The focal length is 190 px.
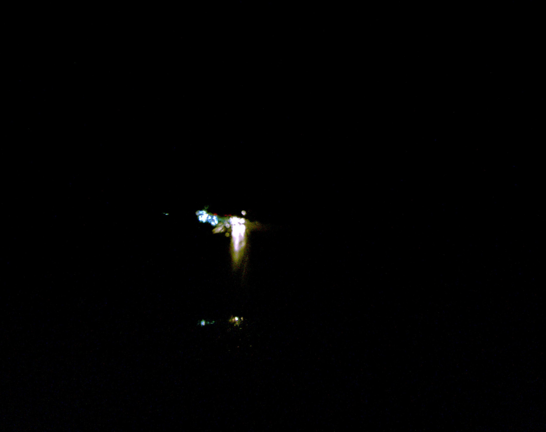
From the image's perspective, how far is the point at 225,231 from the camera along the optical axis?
69.6 feet

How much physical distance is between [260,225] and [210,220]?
71.2 feet

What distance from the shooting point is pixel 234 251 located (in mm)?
9737

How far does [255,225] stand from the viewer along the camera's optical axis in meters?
30.3

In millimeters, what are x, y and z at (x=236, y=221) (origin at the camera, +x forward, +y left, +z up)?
(33396, 6473, -547)

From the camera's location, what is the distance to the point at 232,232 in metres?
21.7

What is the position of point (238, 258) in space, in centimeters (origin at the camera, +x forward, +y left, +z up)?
(806, 151, -167)

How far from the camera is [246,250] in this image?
379 inches

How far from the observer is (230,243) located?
12637 millimetres

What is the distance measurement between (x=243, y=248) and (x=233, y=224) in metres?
24.9

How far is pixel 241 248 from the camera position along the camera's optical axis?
1029cm

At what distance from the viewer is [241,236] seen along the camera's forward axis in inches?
652

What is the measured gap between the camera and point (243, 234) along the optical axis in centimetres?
1868

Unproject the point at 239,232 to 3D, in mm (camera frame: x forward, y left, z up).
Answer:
(20965, 3791, -1567)
